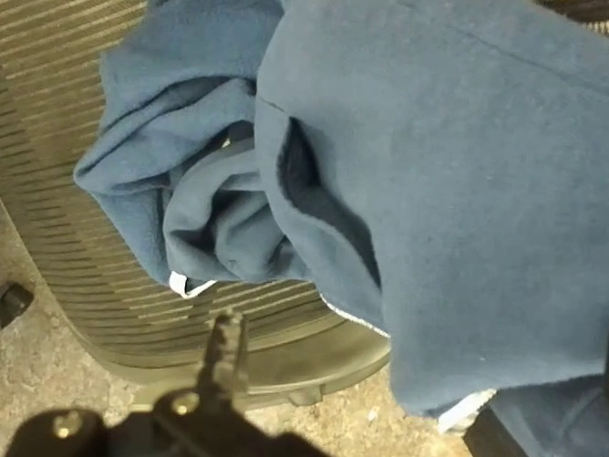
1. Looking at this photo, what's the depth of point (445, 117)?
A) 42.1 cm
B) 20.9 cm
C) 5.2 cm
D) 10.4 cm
B
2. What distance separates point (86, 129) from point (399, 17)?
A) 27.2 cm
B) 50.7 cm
B
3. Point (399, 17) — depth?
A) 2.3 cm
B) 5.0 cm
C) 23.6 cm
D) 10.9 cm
C
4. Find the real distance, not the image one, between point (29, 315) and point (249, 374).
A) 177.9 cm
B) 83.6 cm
B
